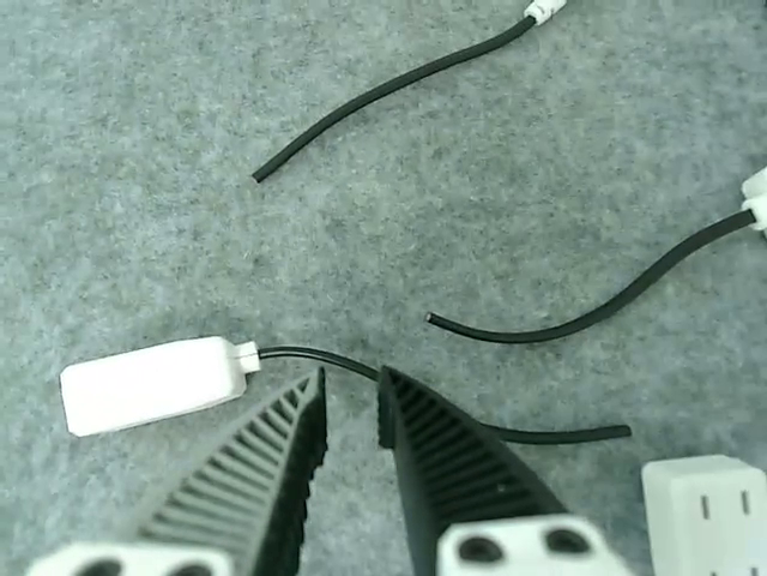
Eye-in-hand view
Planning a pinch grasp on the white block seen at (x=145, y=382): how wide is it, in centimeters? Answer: approximately 2.2cm
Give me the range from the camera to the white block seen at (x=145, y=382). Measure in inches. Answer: approximately 6.4in
